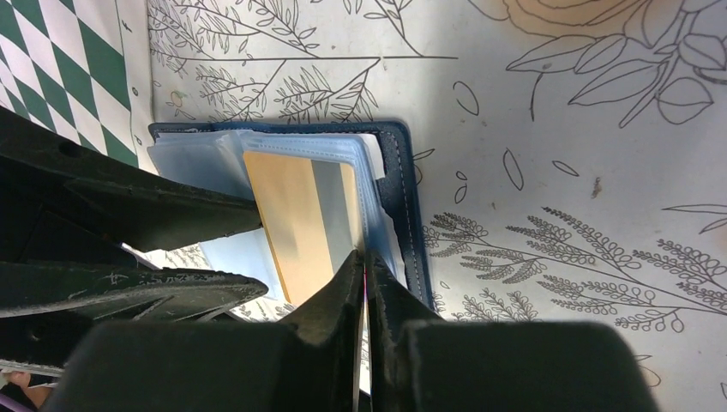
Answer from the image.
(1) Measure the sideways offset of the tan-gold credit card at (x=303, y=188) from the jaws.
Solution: Roughly 0.9 in left.
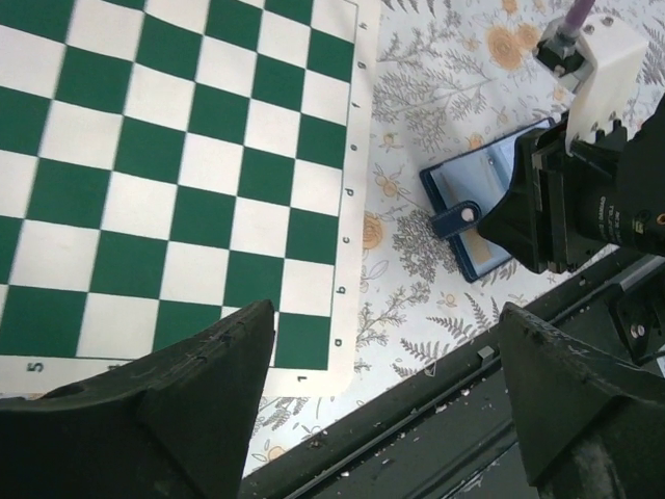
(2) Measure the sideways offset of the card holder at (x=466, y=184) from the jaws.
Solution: Roughly 2.6 in right.
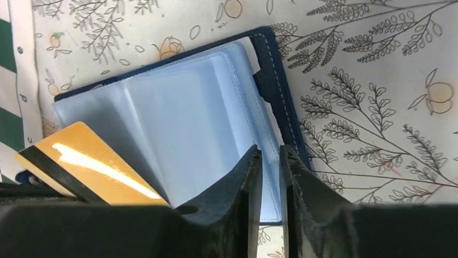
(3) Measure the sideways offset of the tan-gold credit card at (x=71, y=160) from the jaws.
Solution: Roughly 4.6 in left.
